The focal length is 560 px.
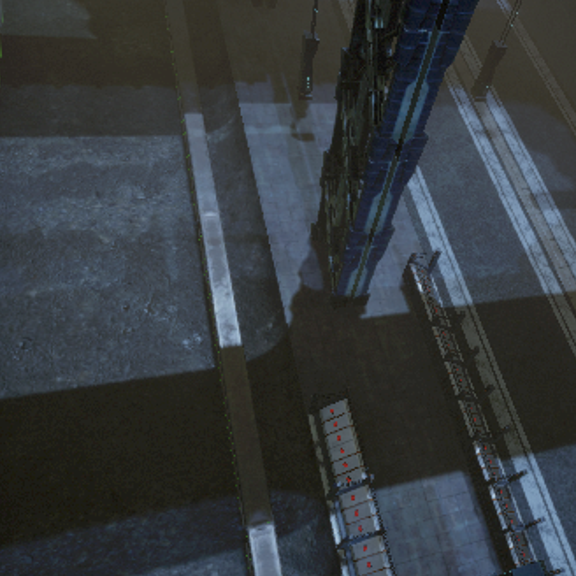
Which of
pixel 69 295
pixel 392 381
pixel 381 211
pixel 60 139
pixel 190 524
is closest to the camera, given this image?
pixel 381 211

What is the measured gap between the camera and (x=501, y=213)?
19.9 metres

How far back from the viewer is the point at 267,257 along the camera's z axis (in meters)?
18.2

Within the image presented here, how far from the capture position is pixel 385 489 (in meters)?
14.1

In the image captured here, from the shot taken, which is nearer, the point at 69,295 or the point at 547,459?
the point at 547,459

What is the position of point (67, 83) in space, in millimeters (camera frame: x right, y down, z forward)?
(-7714, -7380, 22960)

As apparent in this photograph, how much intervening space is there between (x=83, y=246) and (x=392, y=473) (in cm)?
1172

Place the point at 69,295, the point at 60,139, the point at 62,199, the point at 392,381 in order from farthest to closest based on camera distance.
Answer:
1. the point at 60,139
2. the point at 62,199
3. the point at 69,295
4. the point at 392,381

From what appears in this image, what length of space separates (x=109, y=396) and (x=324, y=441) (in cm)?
602

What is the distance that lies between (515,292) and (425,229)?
3.78 metres

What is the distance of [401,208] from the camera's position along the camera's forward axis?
1958 centimetres

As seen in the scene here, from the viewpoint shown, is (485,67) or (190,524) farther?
(485,67)

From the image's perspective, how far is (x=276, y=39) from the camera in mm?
24085

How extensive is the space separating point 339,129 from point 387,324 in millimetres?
5868

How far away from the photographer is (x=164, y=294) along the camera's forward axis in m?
18.2

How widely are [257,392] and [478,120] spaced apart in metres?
14.7

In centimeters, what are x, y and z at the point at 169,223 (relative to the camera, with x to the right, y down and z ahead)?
(-367, -204, 1973)

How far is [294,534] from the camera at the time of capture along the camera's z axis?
46.7ft

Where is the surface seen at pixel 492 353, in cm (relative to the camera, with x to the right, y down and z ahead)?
(641, 206, 1654)

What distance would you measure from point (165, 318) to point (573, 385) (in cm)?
1265

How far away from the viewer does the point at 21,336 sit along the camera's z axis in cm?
1713

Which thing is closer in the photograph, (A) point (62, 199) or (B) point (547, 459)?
(B) point (547, 459)

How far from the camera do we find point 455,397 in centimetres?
1491
